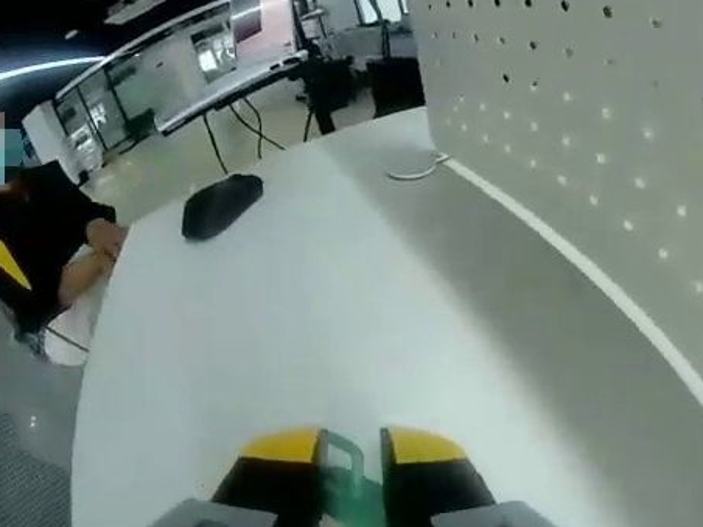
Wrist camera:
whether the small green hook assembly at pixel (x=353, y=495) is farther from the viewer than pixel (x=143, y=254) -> no
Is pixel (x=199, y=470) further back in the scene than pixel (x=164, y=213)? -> no
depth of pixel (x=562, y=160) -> approx. 156 mm
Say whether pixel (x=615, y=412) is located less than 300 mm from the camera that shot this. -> yes
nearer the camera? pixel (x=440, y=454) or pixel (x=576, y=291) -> pixel (x=440, y=454)
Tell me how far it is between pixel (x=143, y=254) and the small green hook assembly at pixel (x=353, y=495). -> approx. 333 mm
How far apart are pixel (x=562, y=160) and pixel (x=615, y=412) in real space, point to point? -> approx. 139 mm
